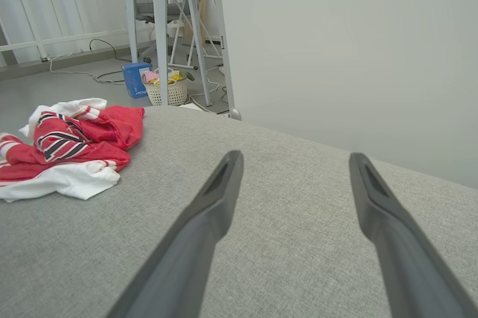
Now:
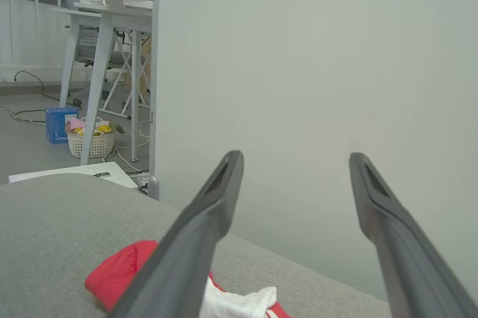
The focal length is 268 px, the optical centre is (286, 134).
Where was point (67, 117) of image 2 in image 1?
[141, 71]
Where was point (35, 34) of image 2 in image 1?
[97, 1]
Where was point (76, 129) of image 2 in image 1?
[151, 80]
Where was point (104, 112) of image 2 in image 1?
[172, 65]
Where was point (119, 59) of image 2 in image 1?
[175, 10]
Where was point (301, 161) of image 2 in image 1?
[418, 56]
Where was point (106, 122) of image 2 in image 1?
[177, 72]
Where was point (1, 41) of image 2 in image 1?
[70, 12]
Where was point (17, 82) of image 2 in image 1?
[93, 50]
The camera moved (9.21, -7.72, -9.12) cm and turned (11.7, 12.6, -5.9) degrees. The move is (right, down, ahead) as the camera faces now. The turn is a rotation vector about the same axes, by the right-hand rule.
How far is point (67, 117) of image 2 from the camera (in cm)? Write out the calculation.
Same point in image 1: (141, 71)
Lens distortion: small
Corrected for the turn = (141, 71) rotated by (-11.7, -12.6, 5.9) degrees = (66, 102)
Disparity in y = 102 − 117 = -15 px
Pixels from centre = 102 − 134 = -32 px
Depth = (focal length × move down − pixels from centre × move ahead) ÷ disparity = (268 × (-7.72) − (-32) × (-9.12)) ÷ (-15) = (-2068.96 − 291.84) ÷ (-15) = -2360.8 ÷ (-15) = 157.4 cm
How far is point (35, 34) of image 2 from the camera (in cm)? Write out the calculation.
Same point in image 1: (97, 1)
Lens distortion: too large to triangulate
Depth by eye ≈ 245.0 cm
